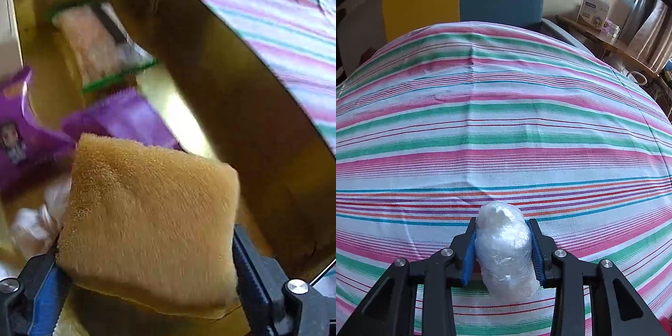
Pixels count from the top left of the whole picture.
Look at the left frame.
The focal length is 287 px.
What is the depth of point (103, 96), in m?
0.203
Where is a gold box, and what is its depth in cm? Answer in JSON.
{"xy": [252, 70], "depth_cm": 18.6}
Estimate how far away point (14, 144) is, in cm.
13.8
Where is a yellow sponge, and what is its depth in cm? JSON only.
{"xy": [154, 224], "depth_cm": 9.2}
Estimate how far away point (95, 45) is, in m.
0.192
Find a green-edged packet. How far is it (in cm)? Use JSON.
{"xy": [103, 47], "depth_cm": 19.1}
